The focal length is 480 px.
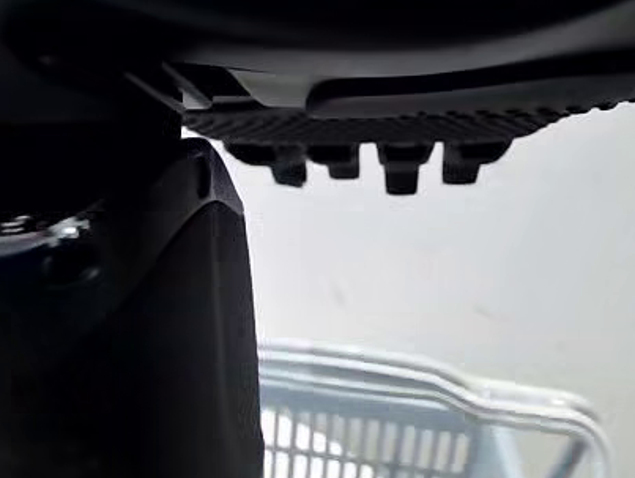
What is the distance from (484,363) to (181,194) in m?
0.577

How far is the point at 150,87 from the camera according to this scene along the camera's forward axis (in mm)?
64

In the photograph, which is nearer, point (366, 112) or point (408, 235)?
point (366, 112)

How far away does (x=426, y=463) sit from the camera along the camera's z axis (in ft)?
1.202

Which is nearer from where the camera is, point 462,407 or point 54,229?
point 54,229

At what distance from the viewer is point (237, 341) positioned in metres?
0.079

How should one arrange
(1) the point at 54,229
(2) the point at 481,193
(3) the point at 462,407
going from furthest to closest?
(2) the point at 481,193 > (3) the point at 462,407 > (1) the point at 54,229

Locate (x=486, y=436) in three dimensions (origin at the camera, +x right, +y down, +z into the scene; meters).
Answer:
(0.123, 0.143, 0.361)

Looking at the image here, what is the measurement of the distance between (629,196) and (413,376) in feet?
0.997

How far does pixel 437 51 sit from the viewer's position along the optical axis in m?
0.058

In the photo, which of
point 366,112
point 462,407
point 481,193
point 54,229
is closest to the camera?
point 54,229

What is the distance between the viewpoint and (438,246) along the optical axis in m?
0.547

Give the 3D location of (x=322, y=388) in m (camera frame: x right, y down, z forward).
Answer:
(0.004, 0.113, 0.373)

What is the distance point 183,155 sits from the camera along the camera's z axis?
0.069m

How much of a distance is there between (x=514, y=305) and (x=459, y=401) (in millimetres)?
224

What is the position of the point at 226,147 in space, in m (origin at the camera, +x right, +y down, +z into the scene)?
(-0.017, -0.017, 0.089)

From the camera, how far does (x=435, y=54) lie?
2.29 inches

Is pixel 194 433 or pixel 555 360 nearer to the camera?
pixel 194 433

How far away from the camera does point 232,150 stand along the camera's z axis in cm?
9.3

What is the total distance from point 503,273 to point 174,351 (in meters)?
0.525

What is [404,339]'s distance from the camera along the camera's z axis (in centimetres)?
59.7

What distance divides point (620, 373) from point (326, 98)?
60.0cm
